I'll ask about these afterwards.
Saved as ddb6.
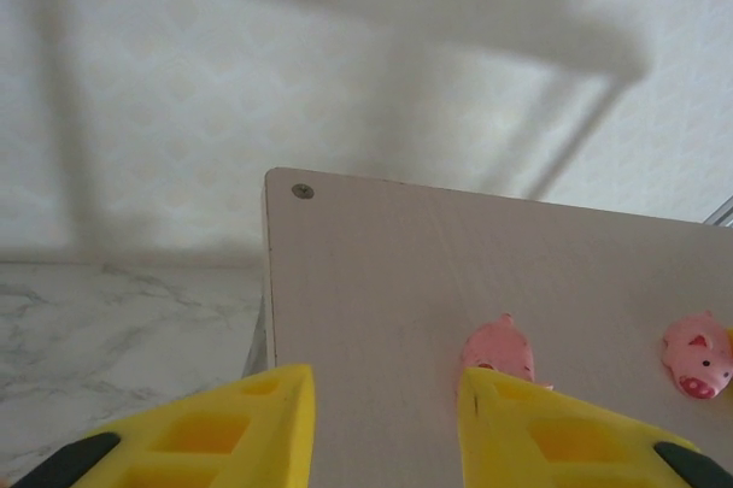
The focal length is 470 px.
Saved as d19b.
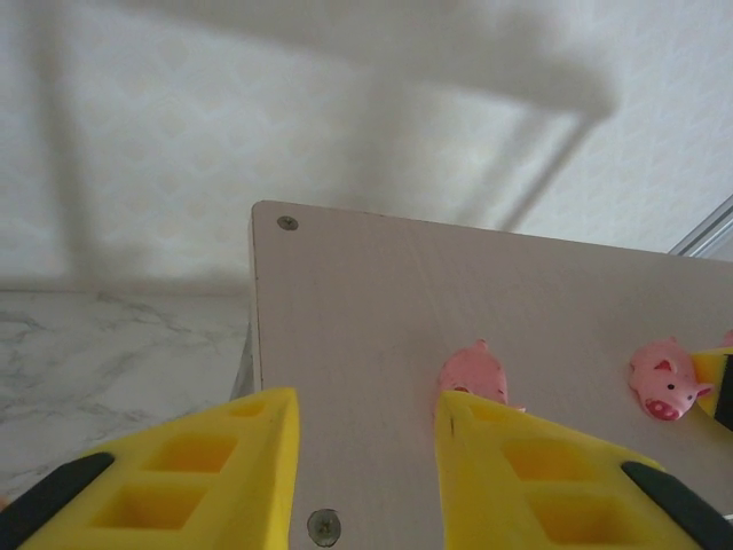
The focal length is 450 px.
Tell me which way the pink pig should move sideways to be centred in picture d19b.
left
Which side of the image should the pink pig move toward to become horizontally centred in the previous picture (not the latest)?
left
